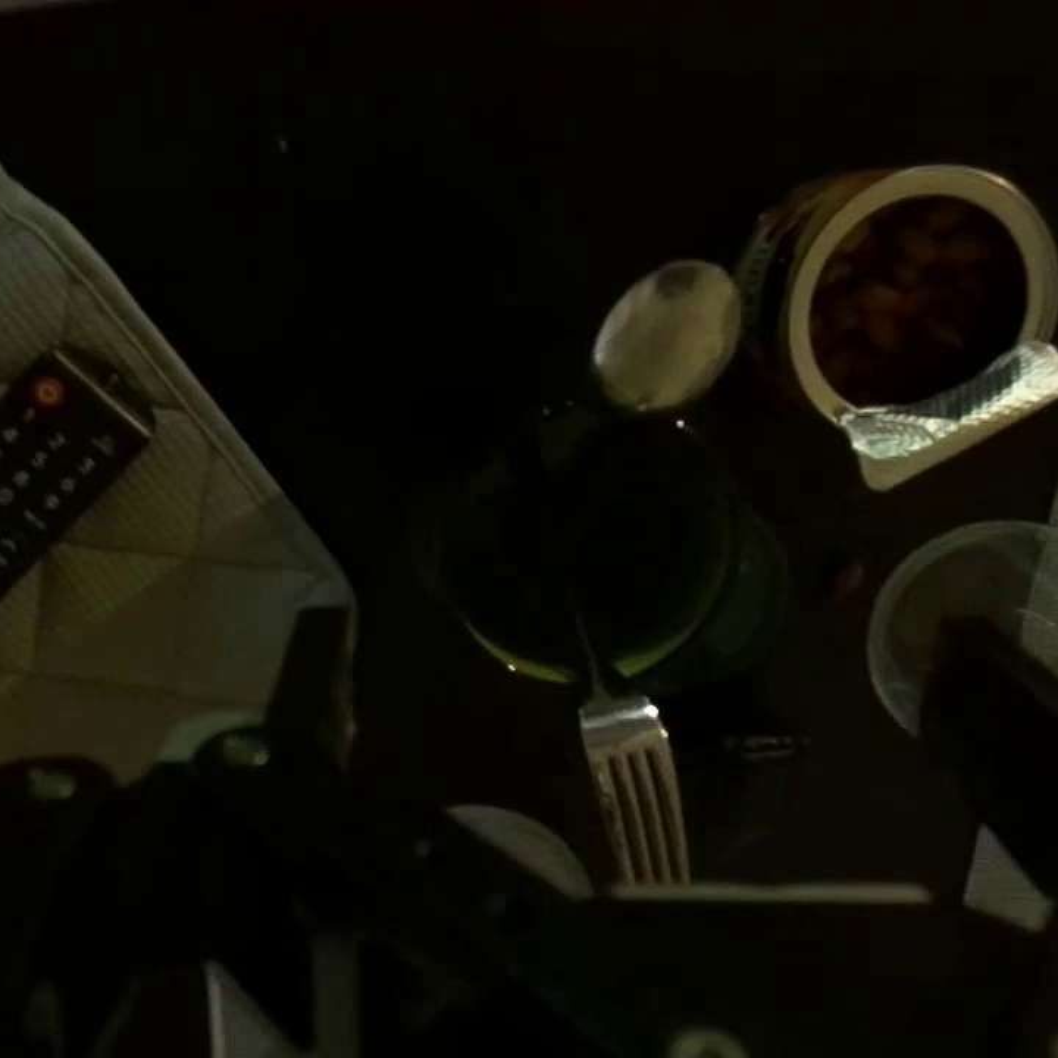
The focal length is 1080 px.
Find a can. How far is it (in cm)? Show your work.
Position in the image: (910, 435)
Endpoints: (839, 175), (977, 438)
Size in pixels = √((977 - 839)² + (438 - 175)²) = 297 px
Actual size ≈ 9.1 cm
Depth = focal length · actual size / size in pixels = 1080 · 9.1 / 297 = 33.1 cm
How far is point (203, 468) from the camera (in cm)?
37.7
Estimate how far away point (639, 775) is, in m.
0.30
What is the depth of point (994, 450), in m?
0.41
